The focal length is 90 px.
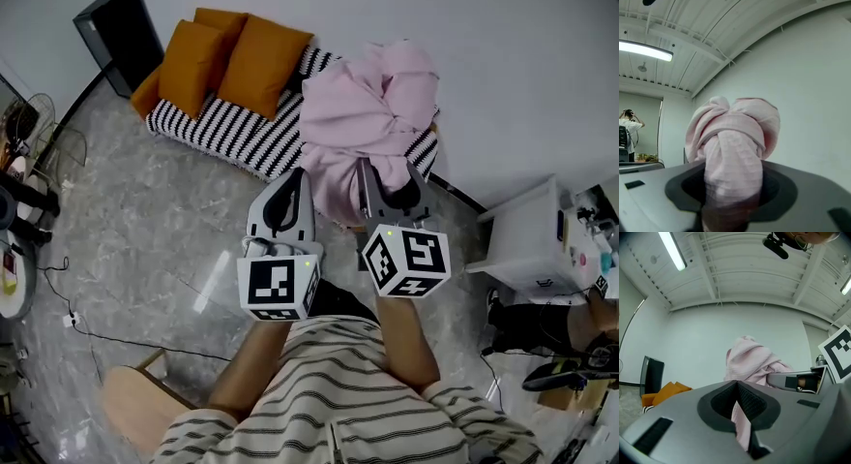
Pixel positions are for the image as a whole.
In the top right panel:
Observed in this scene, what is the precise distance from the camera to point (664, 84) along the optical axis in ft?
7.163

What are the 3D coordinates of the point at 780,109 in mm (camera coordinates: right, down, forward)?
(521, -73, 917)

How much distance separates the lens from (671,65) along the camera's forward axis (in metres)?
1.597

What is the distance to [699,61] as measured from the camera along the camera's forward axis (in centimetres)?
167.4

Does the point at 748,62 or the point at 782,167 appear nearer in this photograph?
the point at 782,167

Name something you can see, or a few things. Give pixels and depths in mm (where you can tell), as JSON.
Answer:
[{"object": "cloth", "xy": [731, 150], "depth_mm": 87}, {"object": "person", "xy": [630, 123]}]

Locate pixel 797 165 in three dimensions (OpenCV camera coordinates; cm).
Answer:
(62.5, 49.1, 68.0)

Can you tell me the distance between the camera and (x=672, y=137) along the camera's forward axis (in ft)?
7.075

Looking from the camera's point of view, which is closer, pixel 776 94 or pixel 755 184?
pixel 755 184

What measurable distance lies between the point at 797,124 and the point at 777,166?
90.6 centimetres

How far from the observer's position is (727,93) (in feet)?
5.403

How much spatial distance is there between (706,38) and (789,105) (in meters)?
1.752

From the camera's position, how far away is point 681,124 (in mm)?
2428

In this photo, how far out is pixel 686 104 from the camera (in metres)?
2.670

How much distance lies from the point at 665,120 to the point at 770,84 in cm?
281.6

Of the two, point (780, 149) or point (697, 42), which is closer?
point (780, 149)

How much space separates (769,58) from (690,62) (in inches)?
66.77

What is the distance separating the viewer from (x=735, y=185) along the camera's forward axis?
0.226 feet
